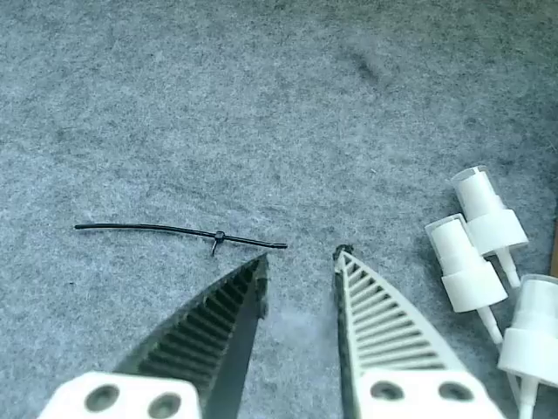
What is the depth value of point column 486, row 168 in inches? 7.6 inches.
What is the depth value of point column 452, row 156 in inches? 8.3 inches.
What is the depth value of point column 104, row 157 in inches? 8.7 inches.
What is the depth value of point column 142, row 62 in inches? 9.6 inches.
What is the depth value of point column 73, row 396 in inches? 2.9 inches.
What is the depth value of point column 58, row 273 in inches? 7.8 inches.
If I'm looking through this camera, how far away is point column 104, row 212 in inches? 8.2 inches.
